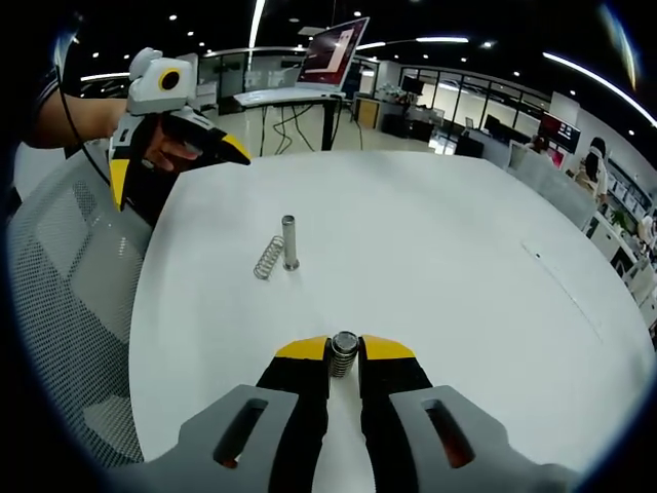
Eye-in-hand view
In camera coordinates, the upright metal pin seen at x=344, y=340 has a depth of 4.5in.
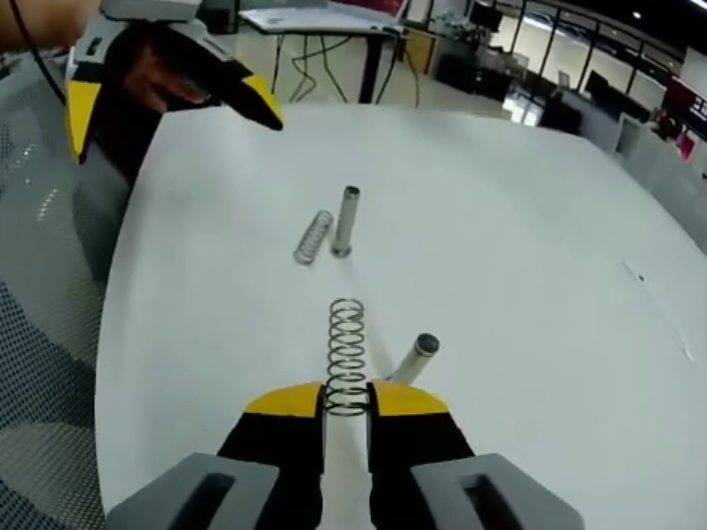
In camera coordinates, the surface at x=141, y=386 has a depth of 5.8in.
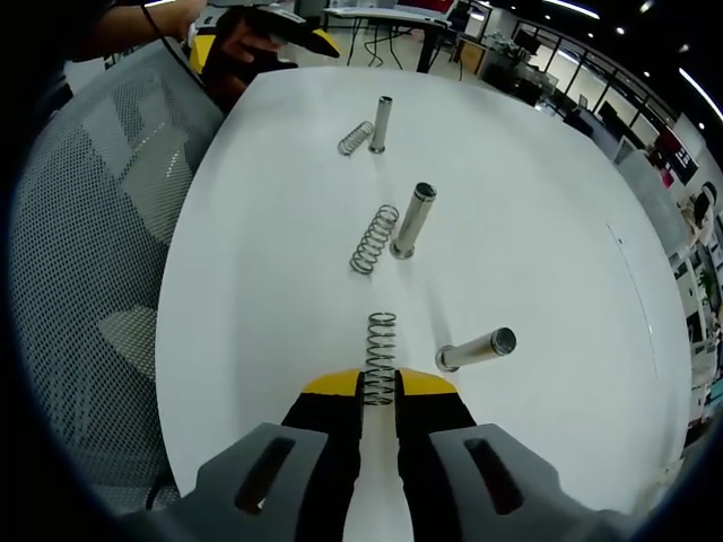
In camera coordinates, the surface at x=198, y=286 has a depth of 5.1in.
